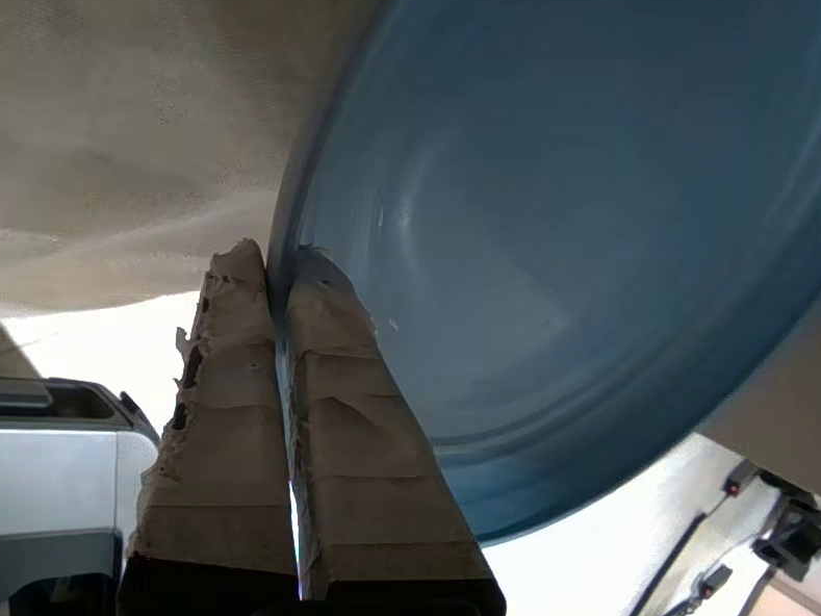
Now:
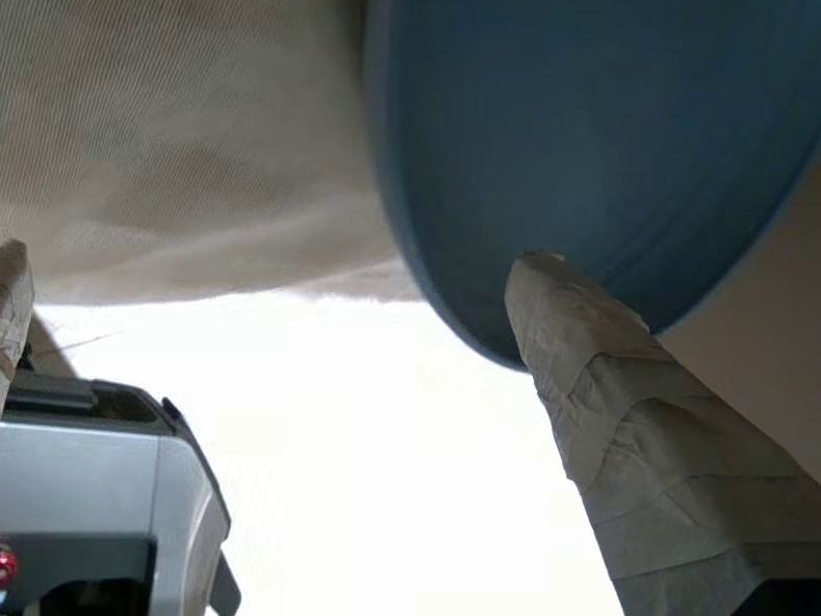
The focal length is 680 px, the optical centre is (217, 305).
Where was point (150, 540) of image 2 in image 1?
[115, 534]
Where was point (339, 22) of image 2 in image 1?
[221, 22]
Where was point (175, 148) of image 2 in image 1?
[66, 156]
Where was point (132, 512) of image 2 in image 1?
[96, 508]
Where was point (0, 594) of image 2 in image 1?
out of view
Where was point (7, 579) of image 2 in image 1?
out of view
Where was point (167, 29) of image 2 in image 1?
[41, 39]
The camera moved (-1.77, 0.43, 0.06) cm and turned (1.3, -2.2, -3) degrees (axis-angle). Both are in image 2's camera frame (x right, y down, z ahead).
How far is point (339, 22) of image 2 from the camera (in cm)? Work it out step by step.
Same point in image 1: (221, 22)
Lens distortion: small
With the camera's turn undone = (221, 22) rotated by (-1.3, 2.2, 3) degrees = (261, 41)
Disparity in x = 261 - 339 = -78 px
Pixels from centre = 261 - 217 = 44 px
Depth = (focal length · move right - pixels from centre · move ahead) / disparity = (680 · (-1.77) - 44 · 0.06) / (-78) = (-1203.6 - 2.64) / (-78) = -1206.24 / (-78) = 15.5 cm
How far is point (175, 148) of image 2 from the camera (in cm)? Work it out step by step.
Same point in image 1: (66, 156)
Lens distortion: small
With the camera's turn undone = (66, 156) rotated by (-1.3, 2.2, 3) degrees = (101, 166)
Disparity in x = 101 - 175 = -74 px
Pixels from centre = 101 - 217 = -116 px
Depth = (focal length · move right - pixels from centre · move ahead) / disparity = (680 · (-1.77) - (-116) · 0.06) / (-74) = (-1203.6 - (-6.96)) / (-74) = -1196.64 / (-74) = 16.2 cm
